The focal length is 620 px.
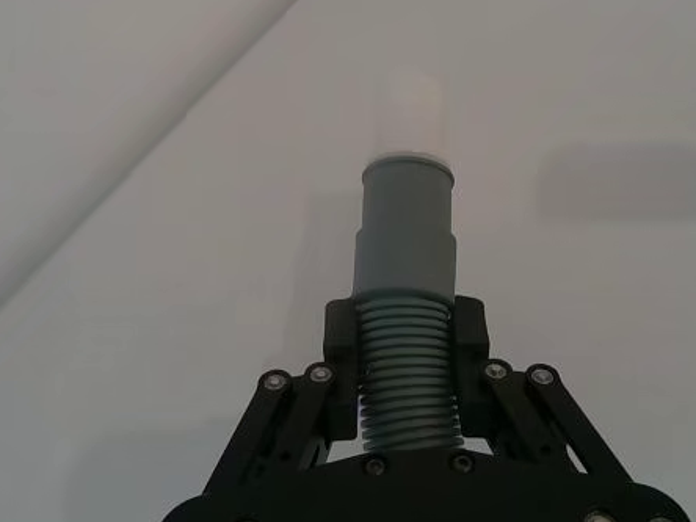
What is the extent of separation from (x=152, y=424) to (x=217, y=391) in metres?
0.028

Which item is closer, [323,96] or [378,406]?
[378,406]

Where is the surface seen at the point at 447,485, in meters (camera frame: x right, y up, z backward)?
(0.017, -0.038, -0.104)

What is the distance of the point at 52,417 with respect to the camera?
9.85 inches

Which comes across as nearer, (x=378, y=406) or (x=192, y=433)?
(x=378, y=406)

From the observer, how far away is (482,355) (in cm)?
14.8

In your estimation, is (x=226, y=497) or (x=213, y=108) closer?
(x=226, y=497)

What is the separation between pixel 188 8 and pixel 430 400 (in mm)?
260

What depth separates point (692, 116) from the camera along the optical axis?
220 mm

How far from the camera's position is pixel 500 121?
242 mm

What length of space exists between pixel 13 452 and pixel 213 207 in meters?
0.124

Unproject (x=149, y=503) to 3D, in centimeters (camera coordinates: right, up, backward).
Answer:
(-7.2, -8.8, -22.8)

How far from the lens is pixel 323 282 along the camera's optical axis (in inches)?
9.51

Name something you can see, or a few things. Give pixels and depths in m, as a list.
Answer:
- table (668, 63): 0.231 m

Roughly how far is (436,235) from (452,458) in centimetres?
6.4

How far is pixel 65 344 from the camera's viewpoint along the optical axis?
26.1 centimetres

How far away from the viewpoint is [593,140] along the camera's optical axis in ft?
0.746

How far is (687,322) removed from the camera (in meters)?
0.194
